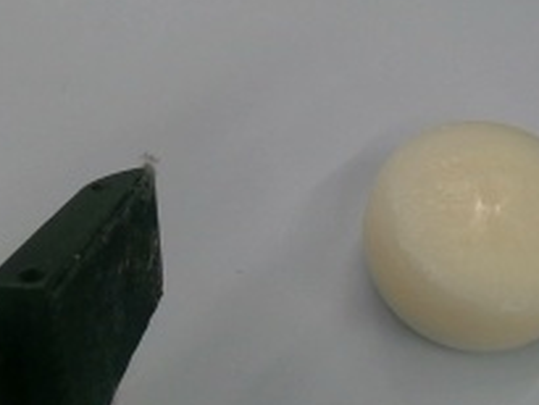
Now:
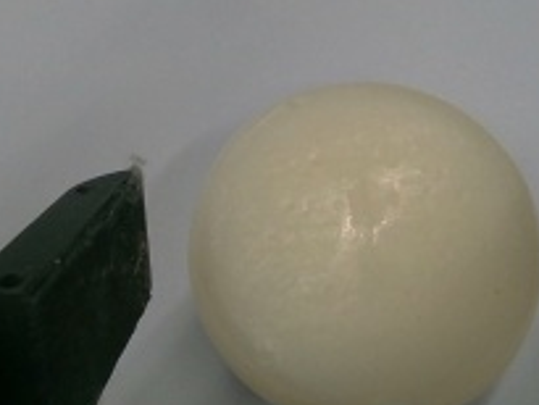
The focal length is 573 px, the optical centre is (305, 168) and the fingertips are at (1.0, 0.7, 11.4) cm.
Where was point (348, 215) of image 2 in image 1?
[478, 196]
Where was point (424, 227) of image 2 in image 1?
[528, 207]
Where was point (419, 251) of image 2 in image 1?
[526, 220]
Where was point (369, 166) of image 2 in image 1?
[491, 168]
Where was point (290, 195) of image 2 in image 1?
[442, 183]
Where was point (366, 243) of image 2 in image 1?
[492, 214]
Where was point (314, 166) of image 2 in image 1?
[455, 167]
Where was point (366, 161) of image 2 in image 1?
[489, 165]
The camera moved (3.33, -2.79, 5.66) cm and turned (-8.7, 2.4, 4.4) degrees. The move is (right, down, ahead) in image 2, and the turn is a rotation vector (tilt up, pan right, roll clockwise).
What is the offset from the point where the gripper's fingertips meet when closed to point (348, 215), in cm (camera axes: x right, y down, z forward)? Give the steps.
Match in image 1: (478, 196)
Lens distortion: small
With the camera's turn undone = (478, 196) rotated by (8.7, -2.4, -4.4) degrees = (451, 97)
Shift in y = 97 - 215 = -118 px
Pixels from centre = 97 - 168 = -71 px
Depth = (focal length * move down - pixels from centre * move ahead) / shift = (573 * (-2.79) - (-71) * 5.66) / (-118) = (-1598.67 - (-401.86)) / (-118) = -1196.81 / (-118) = 10.1 cm
Right of the camera = (x - centre x) * depth / focal length = (348 - 305) * 10.1 / 573 = 0.8 cm
Down from the camera = (y - centre y) * depth / focal length = (215 - 168) * 10.1 / 573 = 0.8 cm
From the fingertips = (right, down, depth) - fingertips = (0.8, 0.8, 10.1) - (1.0, 0.7, 11.4) = (-0.2, 0.1, -1.3) cm
Between the fingers? yes
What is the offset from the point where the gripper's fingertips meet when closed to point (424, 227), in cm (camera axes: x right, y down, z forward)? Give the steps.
Match in image 1: (528, 207)
Lens distortion: small
With the camera's turn undone = (528, 207) rotated by (8.7, -2.4, -4.4) degrees = (500, 104)
Shift in y = 104 - 227 = -123 px
Pixels from centre = 104 - 168 = -64 px
Depth = (focal length * move down - pixels from centre * move ahead) / shift = (573 * (-2.79) - (-64) * 5.66) / (-123) = (-1598.67 - (-362.24)) / (-123) = -1236.43 / (-123) = 10.1 cm
Right of the camera = (x - centre x) * depth / focal length = (424 - 305) * 10.1 / 573 = 2.1 cm
Down from the camera = (y - centre y) * depth / focal length = (227 - 168) * 10.1 / 573 = 1.0 cm
From the fingertips = (right, down, depth) - fingertips = (2.1, 1.0, 10.1) - (1.0, 0.7, 11.4) = (1.1, 0.3, -1.3) cm
Between the fingers? yes
